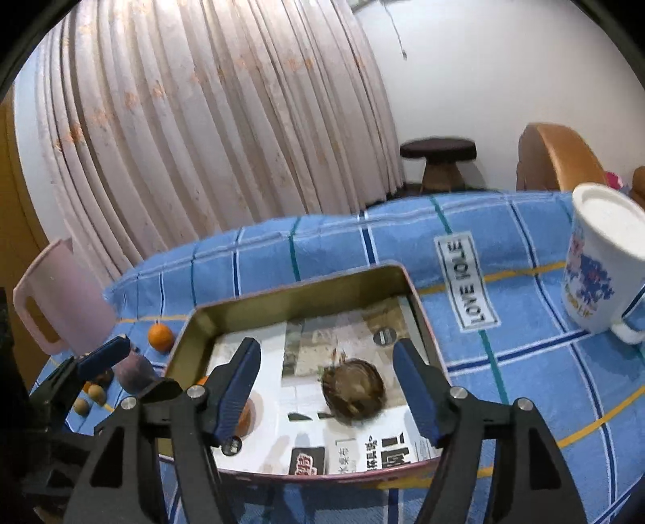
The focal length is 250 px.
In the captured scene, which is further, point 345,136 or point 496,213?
point 345,136

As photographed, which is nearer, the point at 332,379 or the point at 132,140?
the point at 332,379

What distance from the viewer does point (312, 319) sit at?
22.8 cm

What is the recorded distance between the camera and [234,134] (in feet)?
3.35

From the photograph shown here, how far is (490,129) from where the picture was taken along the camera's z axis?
146.9 centimetres

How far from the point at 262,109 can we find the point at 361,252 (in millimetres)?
1204

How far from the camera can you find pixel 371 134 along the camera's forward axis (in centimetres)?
177.1

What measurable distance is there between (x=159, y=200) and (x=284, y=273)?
37.88 inches

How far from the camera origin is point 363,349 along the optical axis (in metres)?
0.19

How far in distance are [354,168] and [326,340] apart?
1809mm

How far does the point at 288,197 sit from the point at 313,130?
0.51 meters

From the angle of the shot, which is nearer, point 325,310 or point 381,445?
point 381,445

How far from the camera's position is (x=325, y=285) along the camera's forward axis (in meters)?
0.20

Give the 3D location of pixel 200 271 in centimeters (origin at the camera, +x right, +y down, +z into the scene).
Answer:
(-16.0, -0.8, 29.3)

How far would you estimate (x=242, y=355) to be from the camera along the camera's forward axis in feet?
0.32

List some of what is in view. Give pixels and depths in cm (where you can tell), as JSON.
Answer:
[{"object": "orange", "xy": [202, 381]}, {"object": "white mug", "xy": [597, 274]}, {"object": "brown round fruit", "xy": [355, 389], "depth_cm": 13.7}, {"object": "pink jug", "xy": [61, 294]}, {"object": "purple fruit", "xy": [135, 373], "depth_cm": 18.3}, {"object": "newspaper", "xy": [270, 376], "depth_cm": 19.0}]

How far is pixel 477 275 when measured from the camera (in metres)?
0.19

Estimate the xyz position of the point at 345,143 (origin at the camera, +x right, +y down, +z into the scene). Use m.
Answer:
(0.152, -0.988, 1.626)
